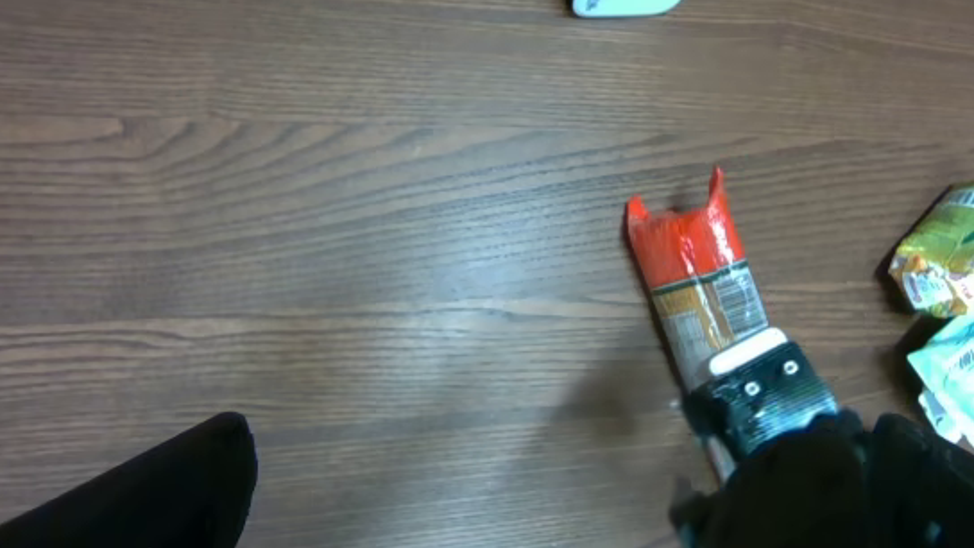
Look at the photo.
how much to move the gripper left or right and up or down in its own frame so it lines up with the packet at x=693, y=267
93 millimetres right / 110 millimetres down
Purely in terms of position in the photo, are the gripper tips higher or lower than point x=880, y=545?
higher
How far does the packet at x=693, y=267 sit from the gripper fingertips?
approximately 299 millimetres
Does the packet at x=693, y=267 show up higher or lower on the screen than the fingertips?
higher
